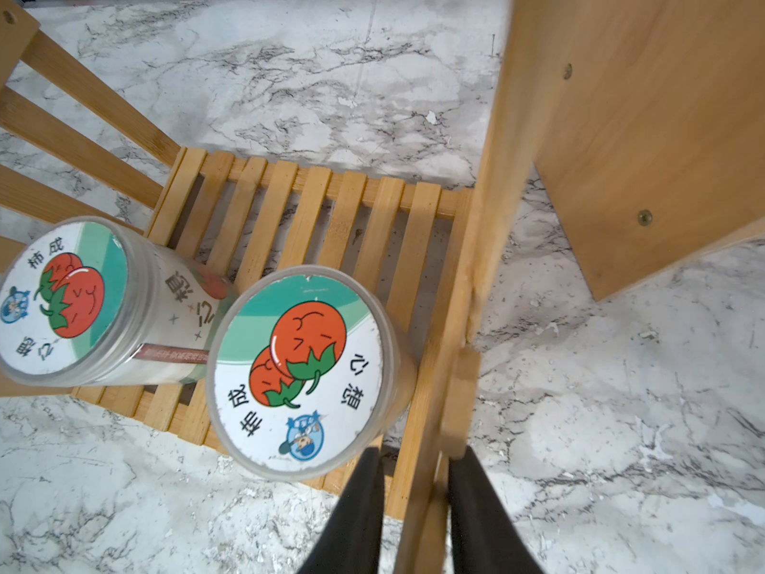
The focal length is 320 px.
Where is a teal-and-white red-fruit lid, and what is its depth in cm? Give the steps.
Position in the image: (303, 359)
Endpoints: (209, 359), (393, 386)
Apparent size = sqrt((393 - 209)**2 + (386 - 359)**2) = 186 px
Real size ~ 7.6 cm
Depth = focal length * real size / apparent size = 320 * 7.6 / 186 = 13.1 cm
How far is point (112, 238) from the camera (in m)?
0.156
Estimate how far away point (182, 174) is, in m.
0.275
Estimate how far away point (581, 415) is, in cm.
21.1
